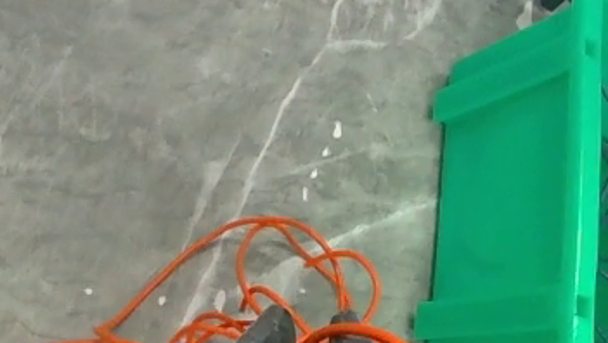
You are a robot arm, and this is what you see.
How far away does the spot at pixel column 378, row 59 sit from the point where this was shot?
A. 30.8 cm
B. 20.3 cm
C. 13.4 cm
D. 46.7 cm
A.
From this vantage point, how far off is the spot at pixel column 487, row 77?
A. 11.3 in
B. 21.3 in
A.
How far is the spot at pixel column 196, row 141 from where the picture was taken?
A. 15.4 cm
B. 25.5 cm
B.
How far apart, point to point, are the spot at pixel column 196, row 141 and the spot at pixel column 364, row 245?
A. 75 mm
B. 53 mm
A.
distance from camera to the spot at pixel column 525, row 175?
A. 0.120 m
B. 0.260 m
B.
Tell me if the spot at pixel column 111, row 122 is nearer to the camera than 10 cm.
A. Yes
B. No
B.
